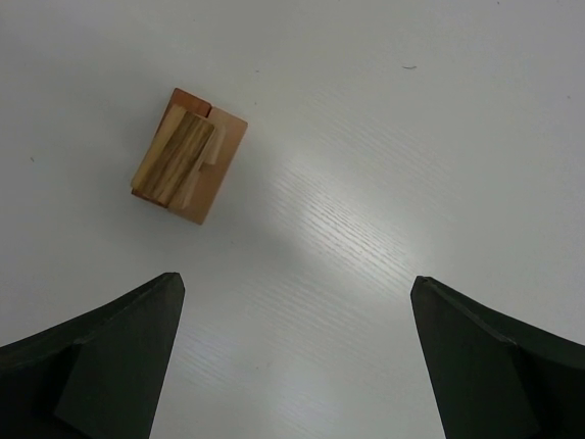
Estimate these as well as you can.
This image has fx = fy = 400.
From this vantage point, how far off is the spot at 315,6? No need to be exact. Somewhere near 13 in.
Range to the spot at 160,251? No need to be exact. I'd say 13 in.
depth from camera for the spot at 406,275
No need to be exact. It's about 14 in away.
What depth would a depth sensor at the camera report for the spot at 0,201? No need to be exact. The spot at 0,201 sits about 13 in away.
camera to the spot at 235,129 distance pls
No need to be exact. Looks like 12 in.
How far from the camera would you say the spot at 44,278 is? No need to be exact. I'd say 13 in.
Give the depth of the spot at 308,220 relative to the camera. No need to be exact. Close to 13 in.
